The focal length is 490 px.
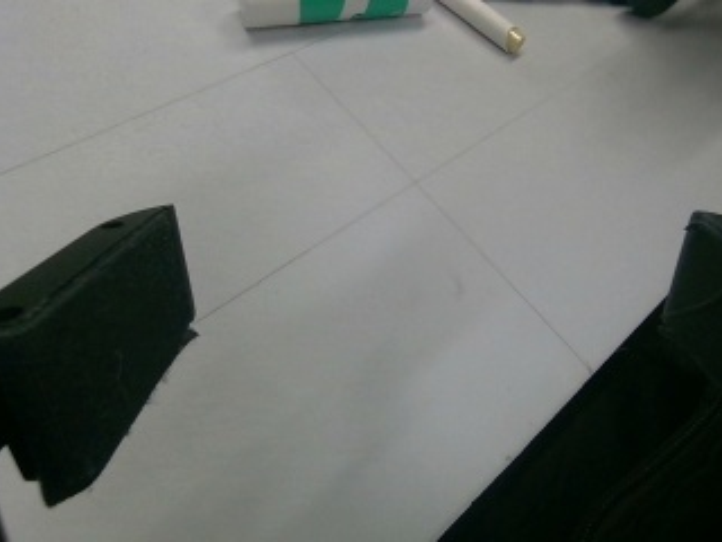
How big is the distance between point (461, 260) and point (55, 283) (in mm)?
159

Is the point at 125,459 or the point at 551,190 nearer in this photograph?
the point at 125,459

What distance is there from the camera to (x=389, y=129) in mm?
227

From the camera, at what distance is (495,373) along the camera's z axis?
182mm

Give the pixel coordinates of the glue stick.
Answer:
(332, 12)

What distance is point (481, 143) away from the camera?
0.757 ft

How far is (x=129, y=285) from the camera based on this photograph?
2.95 inches

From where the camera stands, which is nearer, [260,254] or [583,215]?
[260,254]

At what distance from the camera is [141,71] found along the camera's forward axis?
22.3cm

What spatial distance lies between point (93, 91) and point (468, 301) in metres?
0.181

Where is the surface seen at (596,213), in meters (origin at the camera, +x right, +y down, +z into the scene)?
(0.111, -0.027, 0.222)

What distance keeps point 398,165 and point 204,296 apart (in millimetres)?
100

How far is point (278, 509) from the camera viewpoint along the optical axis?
154 mm

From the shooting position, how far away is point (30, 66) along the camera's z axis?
217 millimetres

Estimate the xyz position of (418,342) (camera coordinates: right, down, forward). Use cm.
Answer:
(2.2, 2.7, 18.4)

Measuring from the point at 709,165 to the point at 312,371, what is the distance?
23.3 cm

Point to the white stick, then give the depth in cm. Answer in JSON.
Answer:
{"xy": [486, 25], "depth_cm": 26.3}

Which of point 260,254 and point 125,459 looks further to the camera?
point 260,254

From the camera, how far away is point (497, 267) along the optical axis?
203 millimetres
